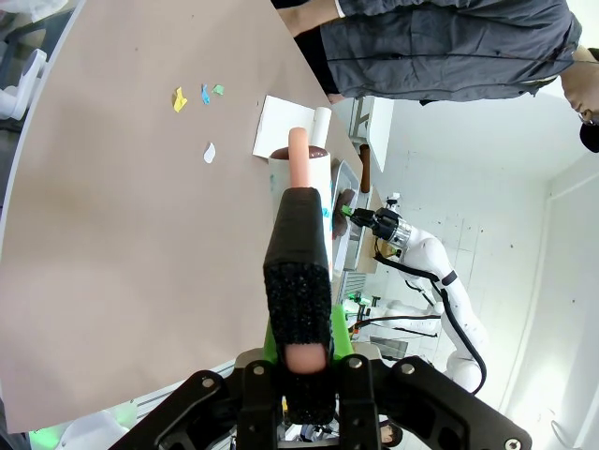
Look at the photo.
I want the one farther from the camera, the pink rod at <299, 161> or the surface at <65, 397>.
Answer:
Looks like the surface at <65, 397>.
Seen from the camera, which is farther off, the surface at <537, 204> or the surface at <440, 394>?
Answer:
The surface at <537, 204> sits farther back.
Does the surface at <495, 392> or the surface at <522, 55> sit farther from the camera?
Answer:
The surface at <495, 392>, by depth.
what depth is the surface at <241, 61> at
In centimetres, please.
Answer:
Estimated at 42.6 cm.
